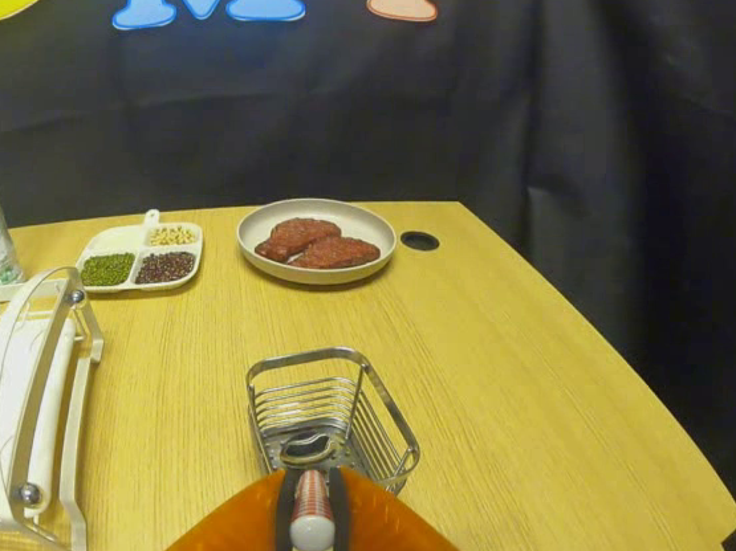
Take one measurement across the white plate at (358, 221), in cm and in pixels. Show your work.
True span ≈ 20.4 cm
Edges: (239, 241), (395, 241)
Span in the image = 395 − 239 = 156 px
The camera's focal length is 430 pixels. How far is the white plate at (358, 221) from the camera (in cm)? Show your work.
Depth = focal length × true span / span in the image = 430 × 20.4 / 156 = 56.2 cm
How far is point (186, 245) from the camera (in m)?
0.529
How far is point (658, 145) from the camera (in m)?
0.587
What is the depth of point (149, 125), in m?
0.687
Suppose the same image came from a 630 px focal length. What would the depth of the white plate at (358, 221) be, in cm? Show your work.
Depth = focal length × true span / span in the image = 630 × 20.4 / 156 = 82.4 cm
